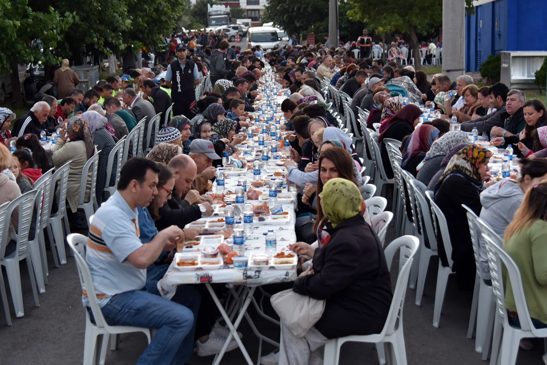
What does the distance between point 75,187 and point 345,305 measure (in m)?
4.54

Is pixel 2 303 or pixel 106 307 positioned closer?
pixel 106 307

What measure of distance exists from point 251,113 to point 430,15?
11.4 m

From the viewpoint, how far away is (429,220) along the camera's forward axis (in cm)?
546

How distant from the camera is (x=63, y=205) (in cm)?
699

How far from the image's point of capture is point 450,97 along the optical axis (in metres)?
11.1

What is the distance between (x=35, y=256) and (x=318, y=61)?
54.0ft

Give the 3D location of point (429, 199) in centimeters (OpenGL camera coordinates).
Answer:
(122, -13, -525)

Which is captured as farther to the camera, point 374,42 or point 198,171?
point 374,42

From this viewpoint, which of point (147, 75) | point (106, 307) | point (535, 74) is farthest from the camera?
point (535, 74)

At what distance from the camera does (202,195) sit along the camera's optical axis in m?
5.97

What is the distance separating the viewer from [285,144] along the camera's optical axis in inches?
343

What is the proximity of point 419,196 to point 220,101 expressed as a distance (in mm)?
5803

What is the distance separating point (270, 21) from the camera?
6425cm

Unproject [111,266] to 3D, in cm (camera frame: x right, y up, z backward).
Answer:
(-98, -51, -409)

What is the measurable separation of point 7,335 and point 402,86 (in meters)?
8.73

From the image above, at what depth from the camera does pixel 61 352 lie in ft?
16.4

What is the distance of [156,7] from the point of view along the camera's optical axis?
23405 millimetres

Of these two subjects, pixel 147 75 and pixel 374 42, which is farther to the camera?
pixel 374 42

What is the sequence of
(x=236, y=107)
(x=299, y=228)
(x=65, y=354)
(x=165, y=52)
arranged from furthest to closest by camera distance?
1. (x=165, y=52)
2. (x=236, y=107)
3. (x=299, y=228)
4. (x=65, y=354)

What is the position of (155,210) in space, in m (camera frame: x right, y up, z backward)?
(-0.83, -0.20, -4.74)

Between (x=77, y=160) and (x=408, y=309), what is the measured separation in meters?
4.10

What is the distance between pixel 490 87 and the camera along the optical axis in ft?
32.4
